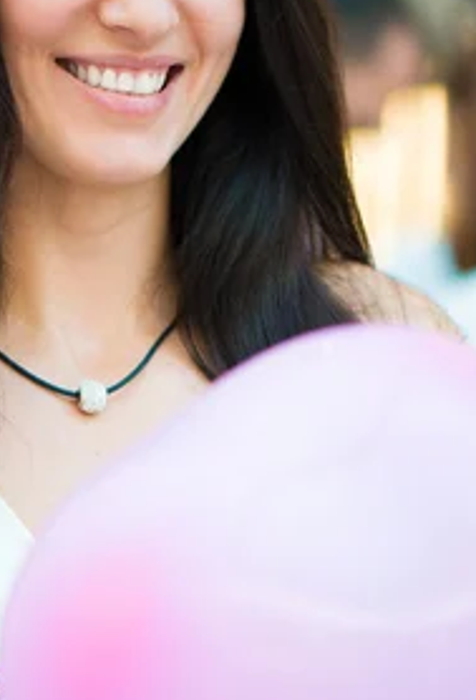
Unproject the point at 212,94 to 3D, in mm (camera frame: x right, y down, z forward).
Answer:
(-18, -188, 1574)

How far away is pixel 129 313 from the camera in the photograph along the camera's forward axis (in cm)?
170

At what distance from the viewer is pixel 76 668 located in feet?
3.63

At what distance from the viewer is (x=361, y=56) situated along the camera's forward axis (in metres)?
3.33

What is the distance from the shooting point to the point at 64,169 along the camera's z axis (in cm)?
155

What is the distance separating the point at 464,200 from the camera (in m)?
2.84

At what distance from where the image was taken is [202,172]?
1765 mm

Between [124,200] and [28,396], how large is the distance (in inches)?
6.8

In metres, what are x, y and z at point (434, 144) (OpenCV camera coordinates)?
(0.30, -0.32, 3.34)

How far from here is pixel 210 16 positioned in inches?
60.2

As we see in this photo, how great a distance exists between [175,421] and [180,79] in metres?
0.44

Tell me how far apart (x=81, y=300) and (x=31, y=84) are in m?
0.22

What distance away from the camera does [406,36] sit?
3.44 meters

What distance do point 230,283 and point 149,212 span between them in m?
0.09

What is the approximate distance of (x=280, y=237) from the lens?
1.75 meters

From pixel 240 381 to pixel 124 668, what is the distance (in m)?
0.18

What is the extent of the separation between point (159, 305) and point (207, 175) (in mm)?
121

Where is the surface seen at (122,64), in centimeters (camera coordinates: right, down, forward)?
(-8, -20, 149)
